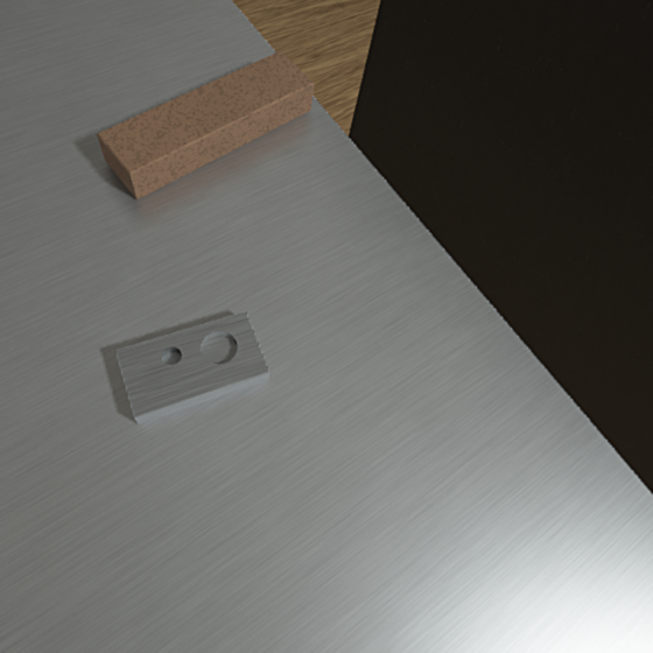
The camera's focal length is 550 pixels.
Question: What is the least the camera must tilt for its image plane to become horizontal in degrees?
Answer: 26

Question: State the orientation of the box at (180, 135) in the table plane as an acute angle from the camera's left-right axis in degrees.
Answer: 40

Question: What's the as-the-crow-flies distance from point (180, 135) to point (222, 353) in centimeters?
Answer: 12.1

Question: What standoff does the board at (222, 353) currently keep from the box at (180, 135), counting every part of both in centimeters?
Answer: 8.6

